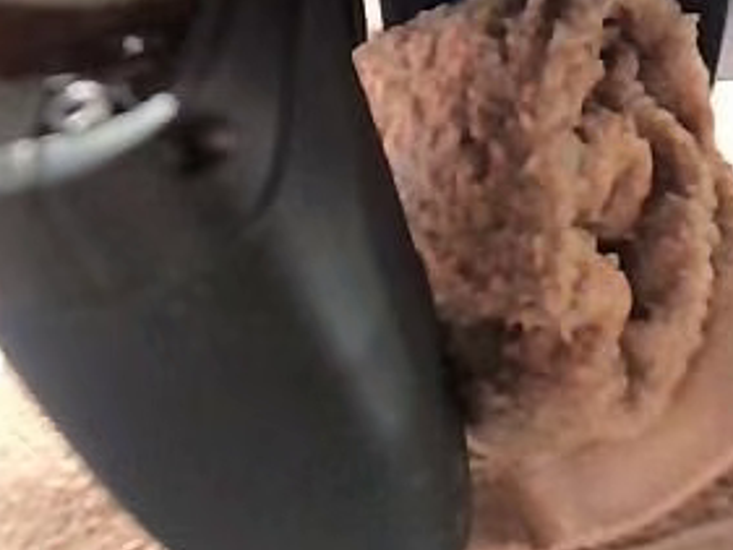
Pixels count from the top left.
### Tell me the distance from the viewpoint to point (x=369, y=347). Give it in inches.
Roughly 2.8 inches.

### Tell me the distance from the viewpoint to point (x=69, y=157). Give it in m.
I'd estimate 0.053 meters.

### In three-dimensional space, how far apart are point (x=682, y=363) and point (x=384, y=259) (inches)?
1.6 inches

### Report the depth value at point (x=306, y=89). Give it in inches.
The camera is 2.3 inches from point (x=306, y=89).

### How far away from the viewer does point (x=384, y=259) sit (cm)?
7.1 centimeters from the camera.

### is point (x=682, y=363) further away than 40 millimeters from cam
yes

